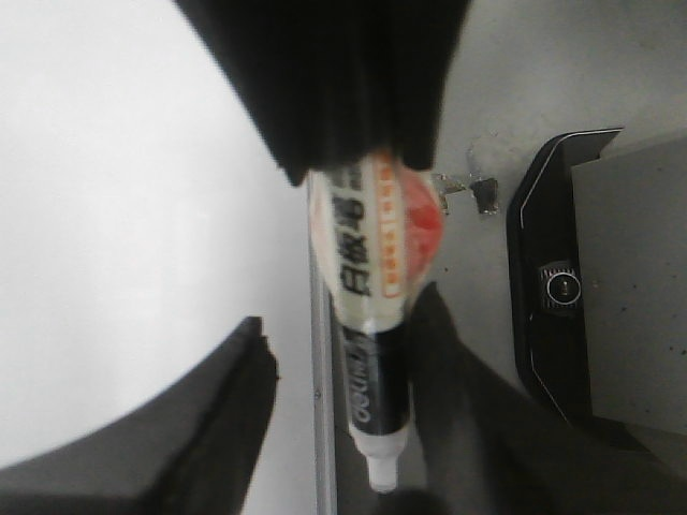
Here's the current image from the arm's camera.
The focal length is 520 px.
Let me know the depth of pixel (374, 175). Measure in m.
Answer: 0.094 meters
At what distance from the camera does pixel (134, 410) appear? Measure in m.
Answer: 0.084 meters
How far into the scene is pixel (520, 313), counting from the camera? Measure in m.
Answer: 0.979 meters
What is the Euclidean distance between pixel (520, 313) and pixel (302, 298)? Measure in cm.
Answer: 69.2 centimeters
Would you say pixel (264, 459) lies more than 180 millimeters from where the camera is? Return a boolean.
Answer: true
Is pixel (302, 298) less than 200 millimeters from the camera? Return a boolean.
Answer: false
